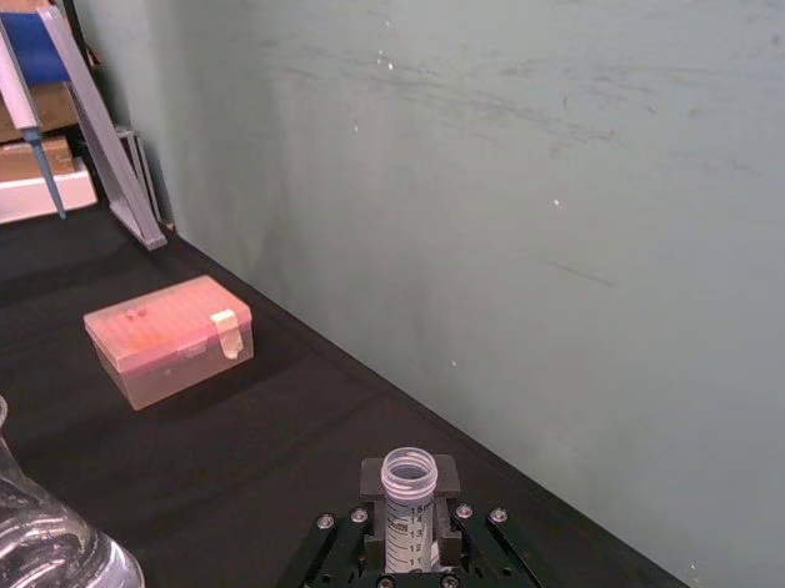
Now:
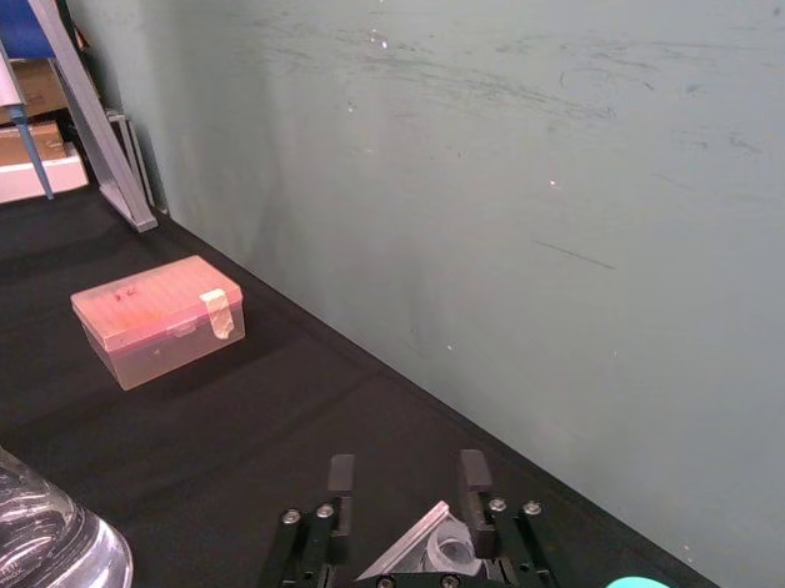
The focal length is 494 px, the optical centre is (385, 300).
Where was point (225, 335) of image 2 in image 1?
[234, 355]
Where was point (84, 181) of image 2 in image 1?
[93, 198]
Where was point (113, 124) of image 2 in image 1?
[122, 141]
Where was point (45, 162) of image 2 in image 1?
[55, 179]
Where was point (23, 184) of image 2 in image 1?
[34, 201]
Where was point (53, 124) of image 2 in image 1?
[62, 139]
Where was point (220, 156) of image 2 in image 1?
[227, 172]
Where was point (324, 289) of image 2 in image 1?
[329, 304]
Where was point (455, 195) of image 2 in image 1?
[460, 213]
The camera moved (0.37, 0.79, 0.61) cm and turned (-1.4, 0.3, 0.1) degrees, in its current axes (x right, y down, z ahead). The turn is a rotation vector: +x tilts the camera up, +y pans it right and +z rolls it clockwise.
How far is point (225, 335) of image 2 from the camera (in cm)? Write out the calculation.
Match in image 1: (234, 355)
Lens distortion: small
Without the rotation = (234, 355) rotated by (1.4, -0.3, -0.1) degrees = (232, 343)
Shift in y = 343 − 335 = 8 px, too small to triangulate
Depth by eye ≈ 43.4 cm
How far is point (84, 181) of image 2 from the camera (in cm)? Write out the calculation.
Match in image 1: (93, 198)
Lens distortion: small
Without the rotation = (93, 198) rotated by (1.4, -0.3, -0.1) degrees = (88, 186)
Shift in y = 186 − 181 = 5 px, too small to triangulate
Depth by eye ≈ 146.6 cm
